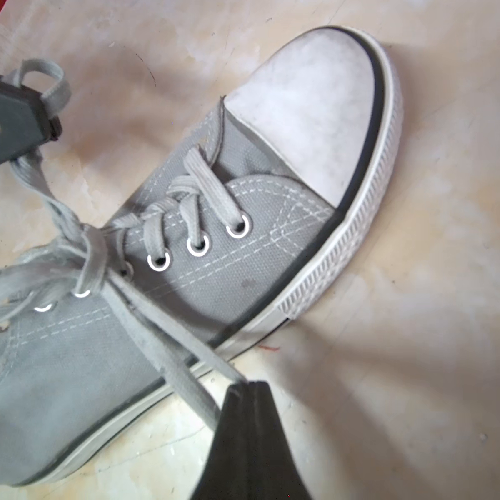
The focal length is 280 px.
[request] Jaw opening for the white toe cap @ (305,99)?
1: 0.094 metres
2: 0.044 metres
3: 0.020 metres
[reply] 2
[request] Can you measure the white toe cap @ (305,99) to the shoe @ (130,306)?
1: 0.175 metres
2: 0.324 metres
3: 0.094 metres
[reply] 3
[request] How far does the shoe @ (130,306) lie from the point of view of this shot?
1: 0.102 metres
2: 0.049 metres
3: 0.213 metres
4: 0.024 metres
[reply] 1
